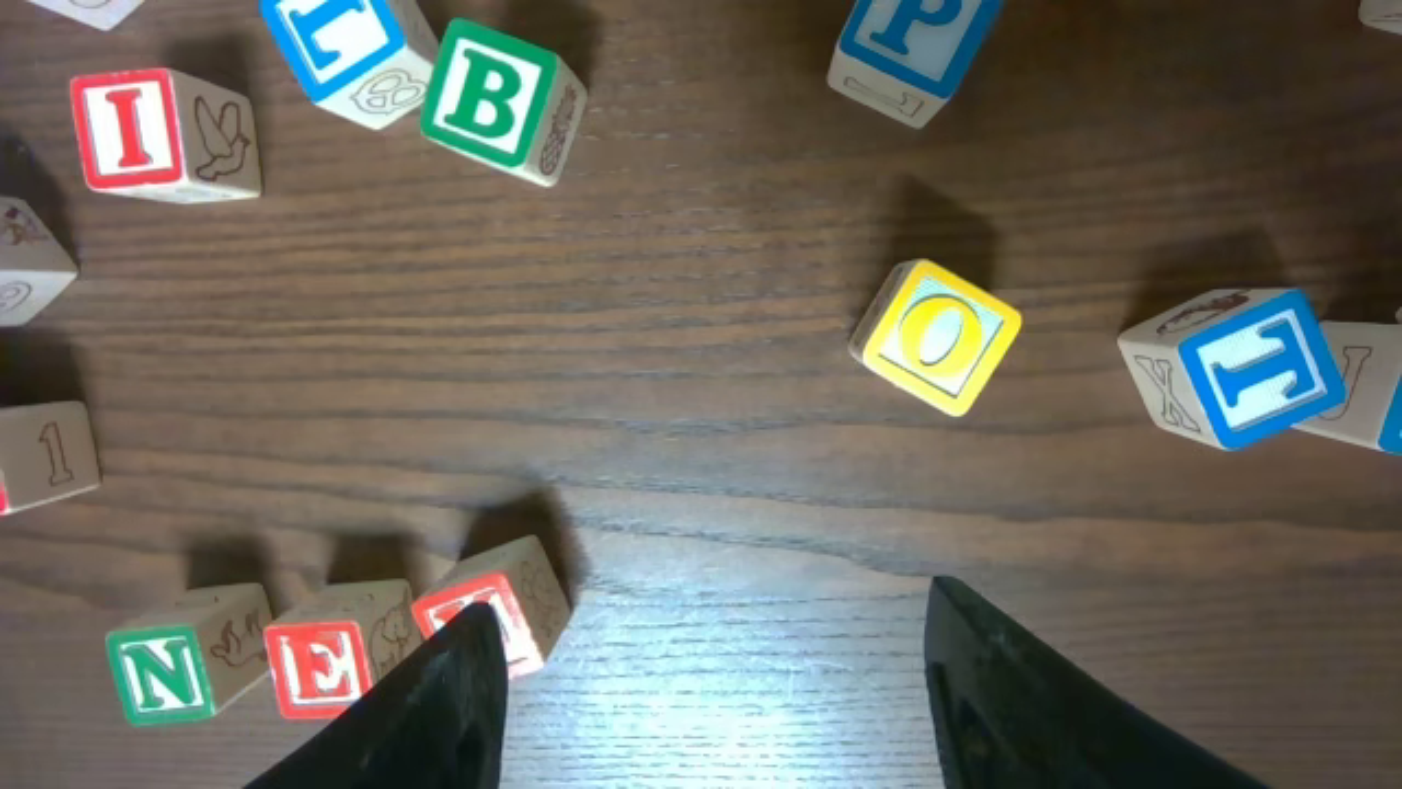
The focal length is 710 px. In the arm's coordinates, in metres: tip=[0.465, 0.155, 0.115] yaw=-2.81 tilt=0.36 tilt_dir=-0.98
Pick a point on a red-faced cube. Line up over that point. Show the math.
Red-faced cube: pixel (167, 141)
Spot straight below the gripper: (734, 475)
Gap right in the image ≈ -0.150 m
Gap up in the image ≈ 0.094 m
Image right, in the arm's axes = (cos(yaw), sin(yaw)) = (cos(-2.81), sin(-2.81)) = (-0.946, -0.326)
Image up, in the arm's axes = (-sin(yaw), cos(yaw)) = (0.326, -0.946)
Move = gap right × image right + gap up × image up = -0.150 × (-0.946, -0.326) + 0.094 × (0.326, -0.946) = (0.173, -0.040) m
Target = tip + move = (0.465, 0.155) + (0.173, -0.040) = (0.638, 0.115) m
Distance to move = √(0.173² + (-0.040)²) = 0.178 m
Already lined up (within 0.02 m)? 0.178 ≥ 0.02, so no
